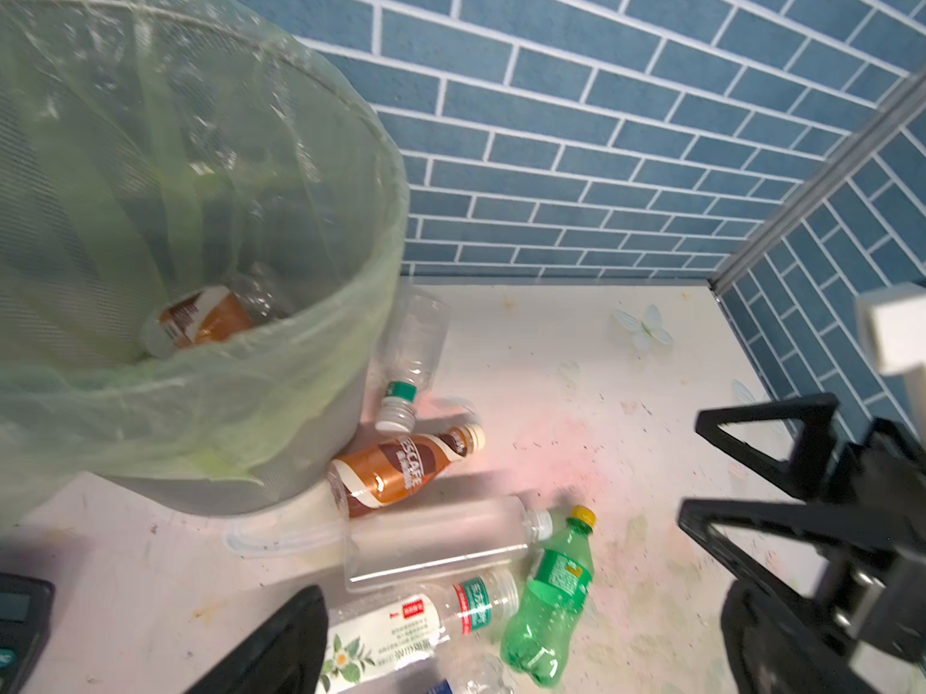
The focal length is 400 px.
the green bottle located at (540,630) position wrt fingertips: Right 2 cm, down 29 cm and forward 17 cm
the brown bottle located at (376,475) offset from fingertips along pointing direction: 24 cm
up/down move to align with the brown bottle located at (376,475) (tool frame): Down 17 cm
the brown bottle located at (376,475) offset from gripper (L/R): Left 13 cm
